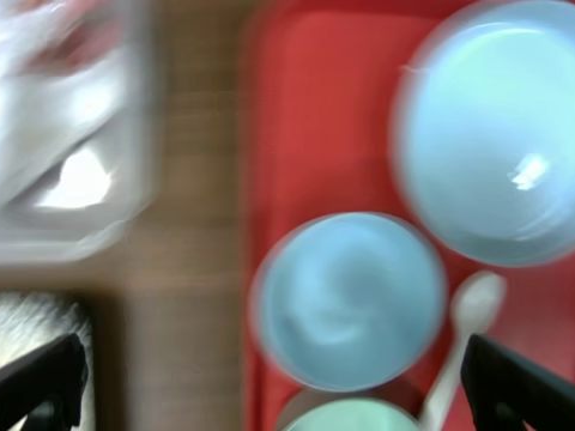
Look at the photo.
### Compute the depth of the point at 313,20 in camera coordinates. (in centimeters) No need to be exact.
The camera is 26 cm from the point at 313,20.

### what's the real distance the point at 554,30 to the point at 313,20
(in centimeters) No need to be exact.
Roughly 17 cm.

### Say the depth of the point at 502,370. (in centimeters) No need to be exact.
The camera is 8 cm from the point at 502,370.

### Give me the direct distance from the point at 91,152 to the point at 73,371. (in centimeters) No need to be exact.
Around 20 cm, point to point.

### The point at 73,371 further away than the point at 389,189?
No

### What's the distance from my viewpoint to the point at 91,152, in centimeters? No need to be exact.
Its depth is about 25 cm.

